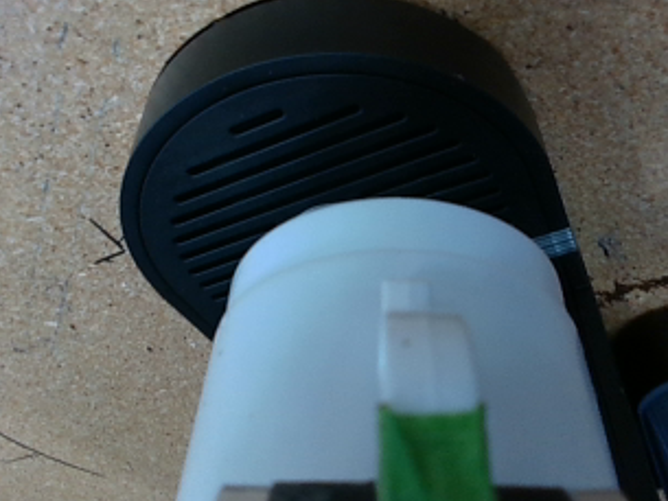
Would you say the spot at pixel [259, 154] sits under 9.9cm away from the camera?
No

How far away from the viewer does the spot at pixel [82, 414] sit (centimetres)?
32.0

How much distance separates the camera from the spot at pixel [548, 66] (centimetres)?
18.1

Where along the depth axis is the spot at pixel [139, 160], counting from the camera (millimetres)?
166

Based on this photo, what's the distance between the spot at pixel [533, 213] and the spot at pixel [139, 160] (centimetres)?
10.3

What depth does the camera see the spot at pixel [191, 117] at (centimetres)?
15.7

